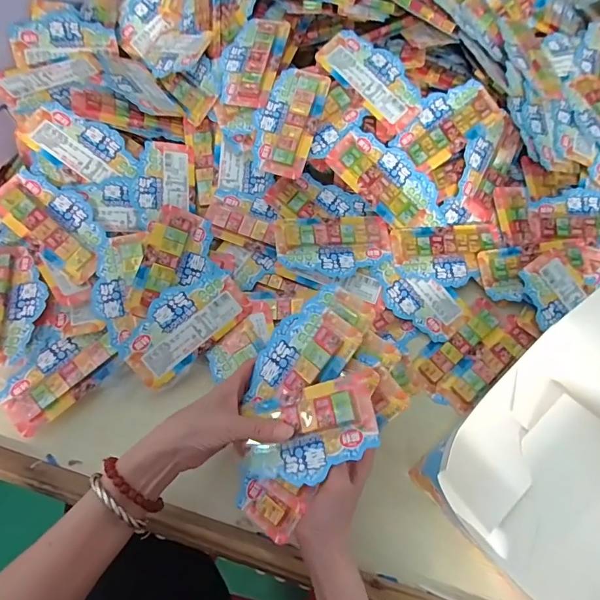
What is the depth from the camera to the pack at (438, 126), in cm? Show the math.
Edge pixels: (482, 84), (409, 157)
Actual size parallel to the image plane ≈ 13.4 cm
Size in pixels = √((482 - 409)² + (157 - 84)²) = 103 px
Focal length ≈ 420 px
Distance = focal length × actual size / size in pixels = 420 × 13.4 / 103 = 54.6 cm
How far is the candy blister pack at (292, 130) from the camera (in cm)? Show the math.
Edge pixels: (306, 69), (271, 173)
Actual size parallel to the image plane ≈ 13.7 cm
Size in pixels = √((306 - 271)² + (173 - 69)²) = 110 px
Distance = focal length × actual size / size in pixels = 420 × 13.7 / 110 = 52.3 cm
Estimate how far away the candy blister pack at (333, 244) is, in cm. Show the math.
Edge pixels: (276, 251), (390, 246)
Actual size parallel to the image plane ≈ 14.0 cm
Size in pixels = √((390 - 276)² + (251 - 246)²) = 114 px
Distance = focal length × actual size / size in pixels = 420 × 14.0 / 114 = 51.6 cm
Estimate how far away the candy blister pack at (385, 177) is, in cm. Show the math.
Edge pixels: (342, 136), (439, 226)
Actual size parallel to the image plane ≈ 17.0 cm
Size in pixels = √((439 - 342)² + (226 - 136)²) = 132 px
Distance = focal length × actual size / size in pixels = 420 × 17.0 / 132 = 54.1 cm
